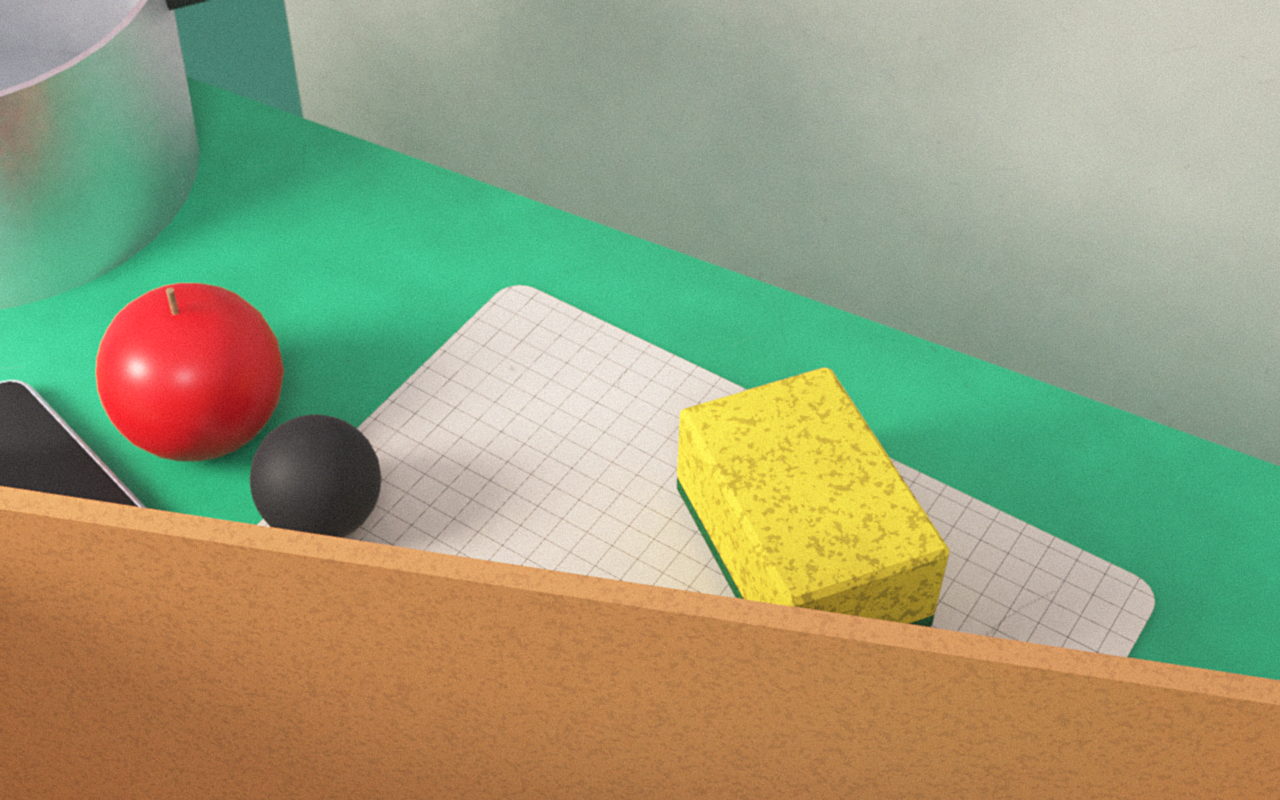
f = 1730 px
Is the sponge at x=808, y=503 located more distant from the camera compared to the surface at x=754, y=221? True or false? False.
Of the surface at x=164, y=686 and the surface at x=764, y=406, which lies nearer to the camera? The surface at x=164, y=686 is in front.
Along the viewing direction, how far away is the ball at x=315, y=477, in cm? Maybe 55.2 centimeters.
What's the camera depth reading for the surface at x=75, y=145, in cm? Looks like 62.5 centimeters.
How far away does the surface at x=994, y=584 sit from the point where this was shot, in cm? The depth is 57.4 centimeters.
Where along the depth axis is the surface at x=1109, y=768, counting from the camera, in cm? Maybe 37.2 centimeters.
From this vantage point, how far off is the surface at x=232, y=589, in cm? About 38.2 centimeters.
